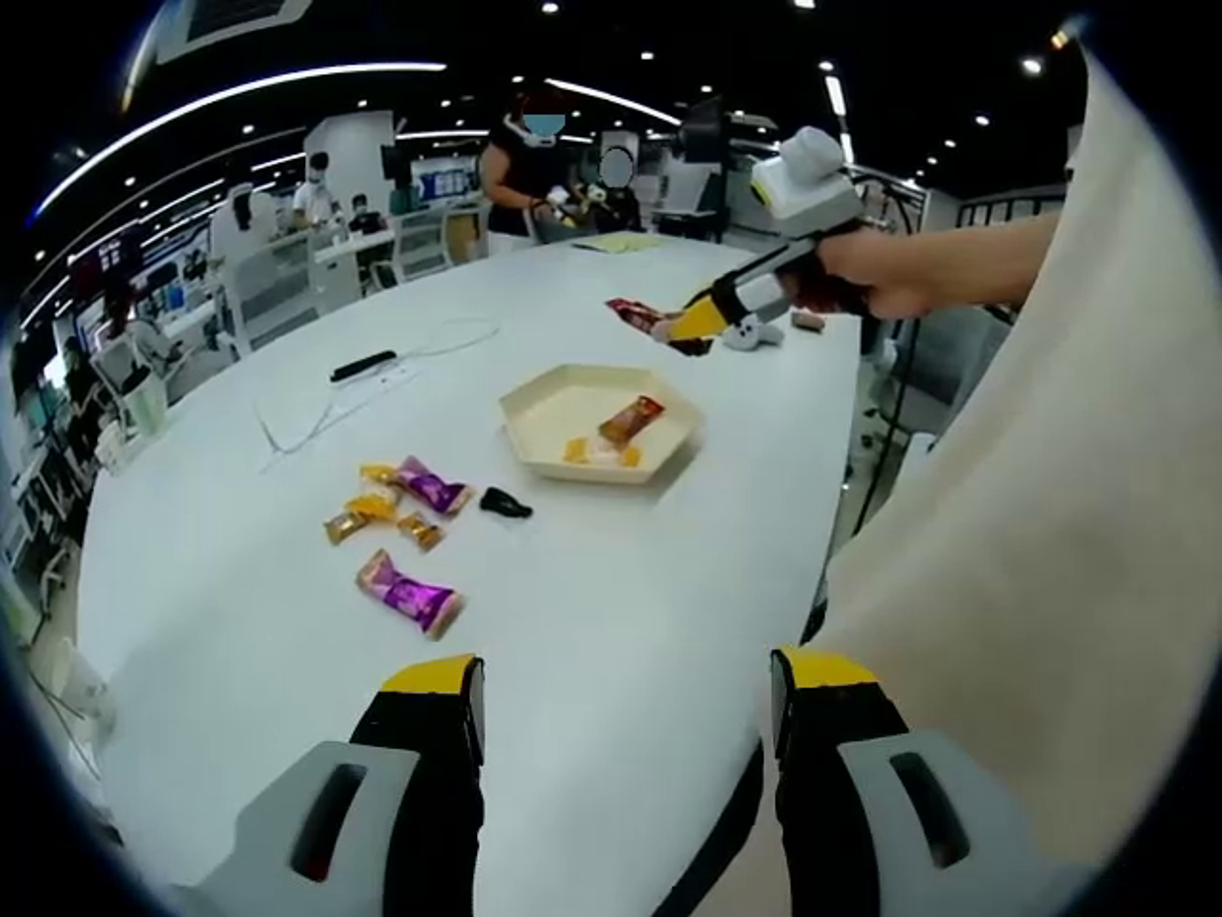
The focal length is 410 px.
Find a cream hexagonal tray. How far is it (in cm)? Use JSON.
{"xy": [562, 405], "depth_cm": 47.3}
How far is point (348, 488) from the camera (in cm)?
35.3
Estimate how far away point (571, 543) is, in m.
0.325
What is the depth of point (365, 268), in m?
2.252
